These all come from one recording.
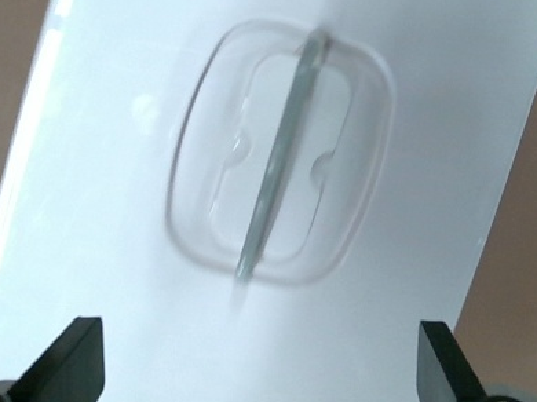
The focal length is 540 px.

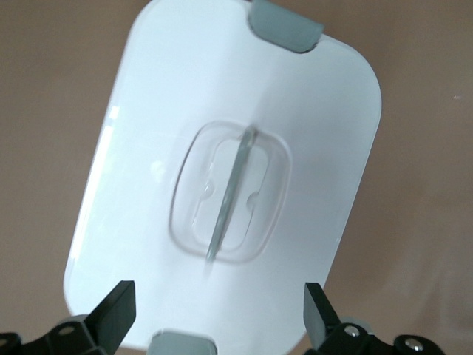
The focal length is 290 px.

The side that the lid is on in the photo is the left.
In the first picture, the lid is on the left.
